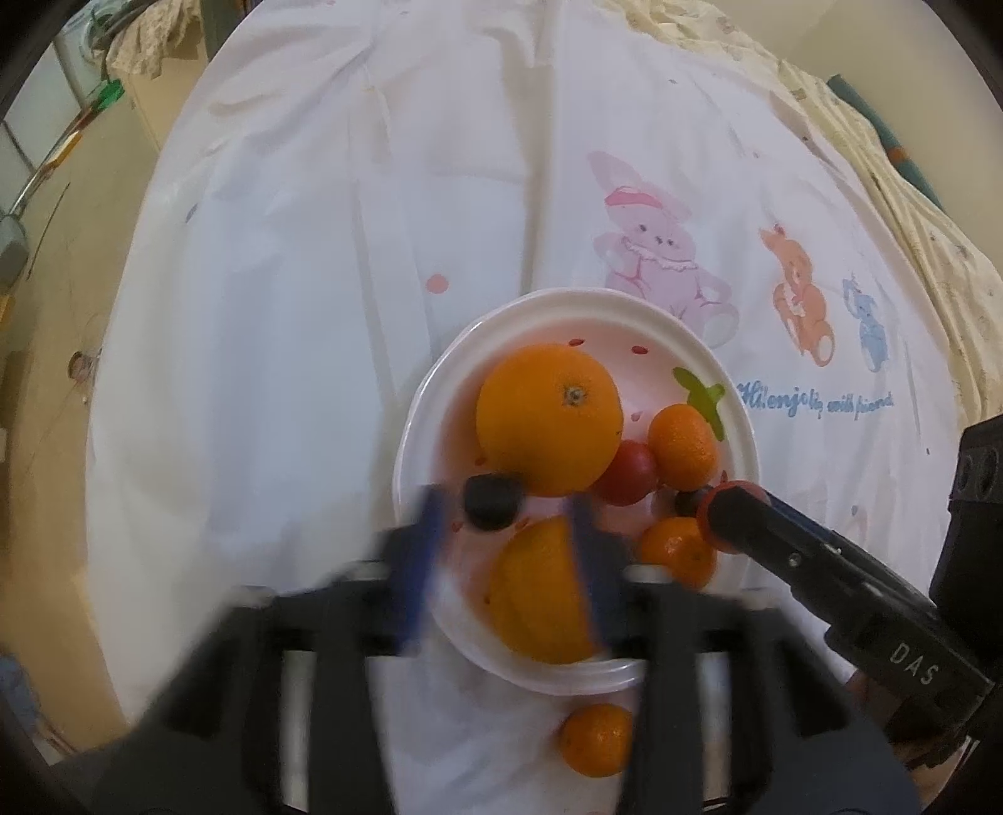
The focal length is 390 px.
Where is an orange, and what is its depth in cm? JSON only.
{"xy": [548, 405], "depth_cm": 13.5}
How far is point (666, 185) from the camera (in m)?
0.253
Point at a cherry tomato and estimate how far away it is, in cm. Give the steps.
Position in the image: (628, 479)
Edge pixels: (613, 505), (649, 448)
Size in pixels = sqrt((649 - 613)**2 + (505 - 448)**2) = 67 px
Real size ~ 3.2 cm
Distance from the camera = focal length * real size / size in pixels = 390 * 3.2 / 67 = 18.6 cm
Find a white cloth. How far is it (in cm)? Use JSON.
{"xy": [370, 173], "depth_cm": 17.9}
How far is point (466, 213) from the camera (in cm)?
19.2
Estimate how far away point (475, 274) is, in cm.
18.6
